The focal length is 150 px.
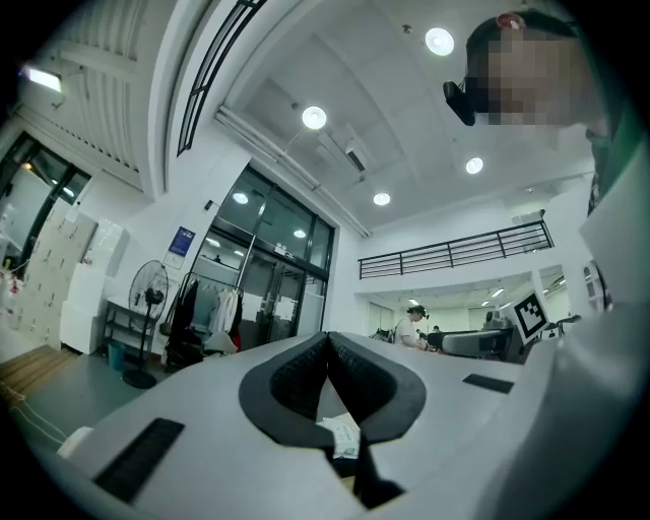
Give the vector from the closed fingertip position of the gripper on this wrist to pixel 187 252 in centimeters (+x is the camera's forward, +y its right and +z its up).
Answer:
(197.5, -233.5, 17.0)

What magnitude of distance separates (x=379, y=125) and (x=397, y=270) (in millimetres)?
4664

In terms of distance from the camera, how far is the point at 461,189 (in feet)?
14.373

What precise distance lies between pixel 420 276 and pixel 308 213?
4305 millimetres

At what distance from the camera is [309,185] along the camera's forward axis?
14.513 feet

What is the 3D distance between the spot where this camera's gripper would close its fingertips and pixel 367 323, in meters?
6.764

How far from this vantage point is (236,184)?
3287mm

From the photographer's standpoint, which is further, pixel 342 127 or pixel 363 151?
pixel 363 151

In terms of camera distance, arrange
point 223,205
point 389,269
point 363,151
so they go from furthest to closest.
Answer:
point 389,269 → point 363,151 → point 223,205

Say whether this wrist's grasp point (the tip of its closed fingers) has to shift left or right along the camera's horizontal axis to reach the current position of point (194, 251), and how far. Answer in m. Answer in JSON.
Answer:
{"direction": "left", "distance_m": 2.277}

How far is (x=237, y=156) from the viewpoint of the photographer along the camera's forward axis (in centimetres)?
300.2

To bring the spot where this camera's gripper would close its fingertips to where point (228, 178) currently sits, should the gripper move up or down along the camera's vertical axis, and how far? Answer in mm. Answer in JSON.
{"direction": "up", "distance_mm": 1826}

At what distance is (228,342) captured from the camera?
6.368 feet

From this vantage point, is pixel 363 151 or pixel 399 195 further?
pixel 399 195

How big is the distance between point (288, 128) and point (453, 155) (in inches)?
204.62

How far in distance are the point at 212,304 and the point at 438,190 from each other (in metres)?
7.580

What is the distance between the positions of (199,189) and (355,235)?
5637mm

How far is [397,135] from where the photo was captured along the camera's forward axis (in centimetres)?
359.0

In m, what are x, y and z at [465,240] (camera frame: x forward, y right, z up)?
(3.895, 4.428, 0.607)

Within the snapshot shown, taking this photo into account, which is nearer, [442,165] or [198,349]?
[198,349]

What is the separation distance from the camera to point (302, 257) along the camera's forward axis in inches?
182.05

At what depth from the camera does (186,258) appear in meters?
2.065

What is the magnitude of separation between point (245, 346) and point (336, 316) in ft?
9.230

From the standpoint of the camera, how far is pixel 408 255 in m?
5.119

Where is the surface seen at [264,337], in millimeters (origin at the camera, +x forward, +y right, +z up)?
(3194, -1408, -1807)

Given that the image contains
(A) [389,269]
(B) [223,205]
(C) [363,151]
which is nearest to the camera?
(B) [223,205]

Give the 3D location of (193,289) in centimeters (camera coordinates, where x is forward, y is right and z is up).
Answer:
(201.2, -212.5, -49.4)
